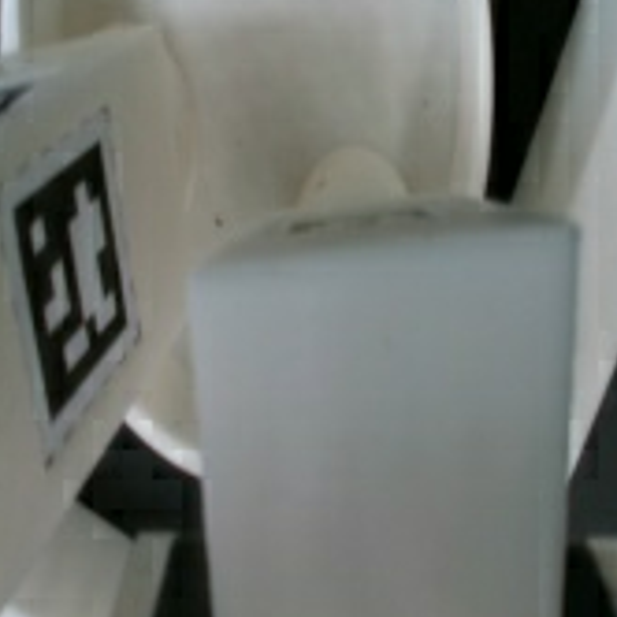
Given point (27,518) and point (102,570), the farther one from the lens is point (102,570).
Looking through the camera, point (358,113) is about 140 millimeters away.
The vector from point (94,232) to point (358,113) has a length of 65 millimeters.
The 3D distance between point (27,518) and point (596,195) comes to 108 millimeters.
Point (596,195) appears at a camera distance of 117 millimeters.
